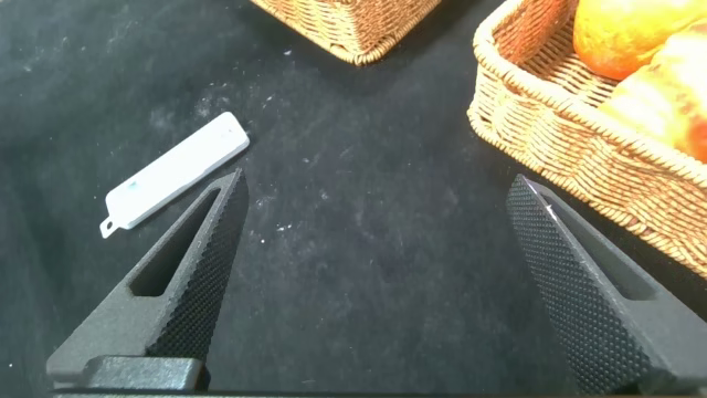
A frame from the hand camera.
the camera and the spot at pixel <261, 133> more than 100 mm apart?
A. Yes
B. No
A
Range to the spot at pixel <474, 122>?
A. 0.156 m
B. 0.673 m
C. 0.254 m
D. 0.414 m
C
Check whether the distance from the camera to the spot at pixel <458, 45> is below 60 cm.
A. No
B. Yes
B
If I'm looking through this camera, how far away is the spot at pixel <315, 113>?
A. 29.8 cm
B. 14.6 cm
A
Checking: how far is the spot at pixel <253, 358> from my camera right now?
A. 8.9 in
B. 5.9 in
A
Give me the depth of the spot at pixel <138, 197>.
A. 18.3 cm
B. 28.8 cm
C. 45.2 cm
B
